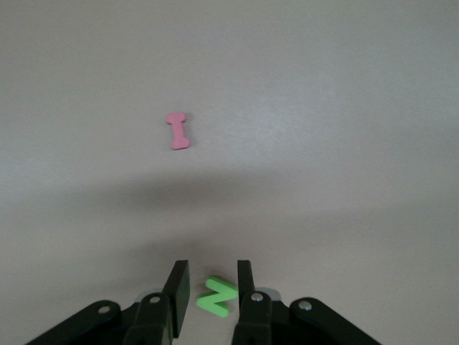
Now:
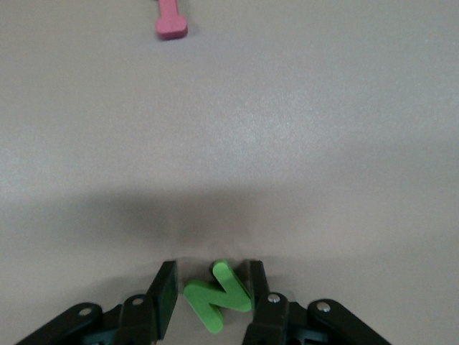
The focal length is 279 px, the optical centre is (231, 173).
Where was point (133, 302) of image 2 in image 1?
on the gripper
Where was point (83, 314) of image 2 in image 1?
on the gripper
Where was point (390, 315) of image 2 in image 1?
out of view
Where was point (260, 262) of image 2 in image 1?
on the gripper
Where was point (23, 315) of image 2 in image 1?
out of view
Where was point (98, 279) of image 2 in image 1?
out of view
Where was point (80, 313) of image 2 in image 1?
on the gripper
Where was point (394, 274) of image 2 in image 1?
out of view
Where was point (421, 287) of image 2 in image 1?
out of view
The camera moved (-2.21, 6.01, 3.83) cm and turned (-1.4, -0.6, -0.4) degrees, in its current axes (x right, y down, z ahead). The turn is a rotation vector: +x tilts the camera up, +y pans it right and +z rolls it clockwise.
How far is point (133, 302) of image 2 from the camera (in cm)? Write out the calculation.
Match in image 1: it moves with the camera, so can't triangulate
Depth by eye ≈ 11.3 cm
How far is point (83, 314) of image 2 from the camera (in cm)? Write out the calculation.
Match in image 1: it moves with the camera, so can't triangulate
Depth by eye ≈ 10.4 cm
